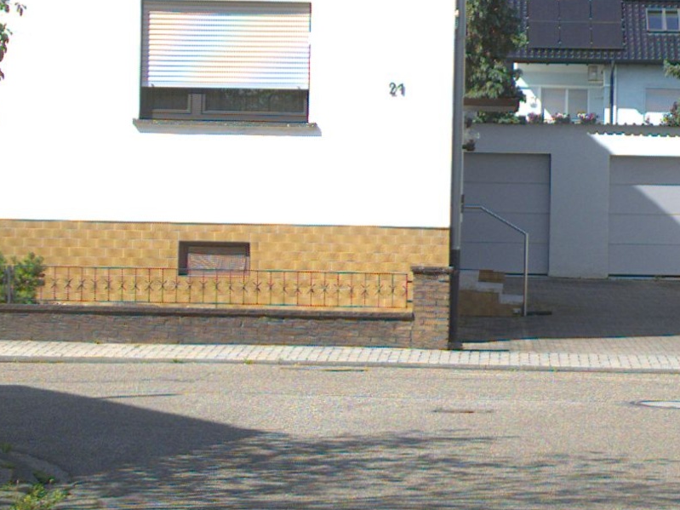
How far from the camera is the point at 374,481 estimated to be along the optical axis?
1651cm

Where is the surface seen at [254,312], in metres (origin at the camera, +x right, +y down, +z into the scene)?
(-0.88, 0.59, 30.03)

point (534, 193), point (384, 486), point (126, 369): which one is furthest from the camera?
point (534, 193)

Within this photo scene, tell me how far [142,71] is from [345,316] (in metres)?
3.99

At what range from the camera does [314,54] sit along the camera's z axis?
31998 mm

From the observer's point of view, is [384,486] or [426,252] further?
[426,252]

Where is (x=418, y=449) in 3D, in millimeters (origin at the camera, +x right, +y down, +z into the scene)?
(499, 1234, 18583)

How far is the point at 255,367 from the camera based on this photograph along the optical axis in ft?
86.3

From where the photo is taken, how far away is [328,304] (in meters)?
32.0

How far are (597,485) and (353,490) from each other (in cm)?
138

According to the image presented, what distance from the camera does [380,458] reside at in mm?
17886

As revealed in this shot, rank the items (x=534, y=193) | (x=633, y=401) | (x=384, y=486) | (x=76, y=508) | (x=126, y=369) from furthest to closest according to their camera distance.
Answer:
(x=534, y=193) > (x=126, y=369) > (x=633, y=401) > (x=384, y=486) > (x=76, y=508)

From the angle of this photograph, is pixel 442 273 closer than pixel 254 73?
Yes

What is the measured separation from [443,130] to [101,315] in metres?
4.44

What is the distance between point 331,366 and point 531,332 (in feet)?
24.2

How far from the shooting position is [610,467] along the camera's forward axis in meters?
17.4

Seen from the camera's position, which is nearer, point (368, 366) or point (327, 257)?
point (368, 366)

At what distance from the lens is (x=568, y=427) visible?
20460 mm

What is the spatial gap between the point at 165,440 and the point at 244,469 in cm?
183

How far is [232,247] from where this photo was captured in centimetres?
3210

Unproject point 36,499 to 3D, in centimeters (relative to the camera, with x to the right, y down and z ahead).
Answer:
(-158, 126, 1522)

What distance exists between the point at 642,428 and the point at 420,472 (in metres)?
3.63

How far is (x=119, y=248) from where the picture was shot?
32099 millimetres
